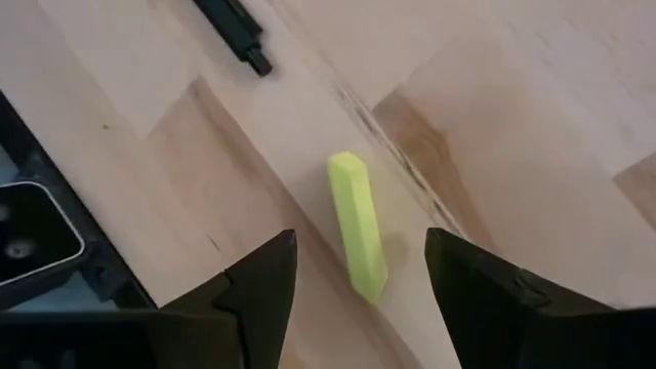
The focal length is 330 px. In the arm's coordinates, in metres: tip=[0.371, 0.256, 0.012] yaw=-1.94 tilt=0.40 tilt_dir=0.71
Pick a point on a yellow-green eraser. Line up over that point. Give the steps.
Yellow-green eraser: at (358, 226)
Spot straight below the gripper: (370, 236)
Gap right in the image ≈ -0.004 m
Gap up in the image ≈ 0.004 m
Image right, in the arm's axes = (cos(yaw), sin(yaw)) = (cos(-1.94), sin(-1.94)) = (-0.361, -0.933)
Image up, in the arm's axes = (-sin(yaw), cos(yaw)) = (0.933, -0.361)
Move = gap right * image right + gap up * image up = -0.004 * (-0.361, -0.933) + 0.004 * (0.933, -0.361) = (0.005, 0.002) m
Goal = tip + move = (0.371, 0.256) + (0.005, 0.002) = (0.376, 0.258) m
Length of the move = sqrt(0.005^2 + 0.002^2) = 0.005 m
Lined up already (within 0.02 m)? 0.005 < 0.02, so yes
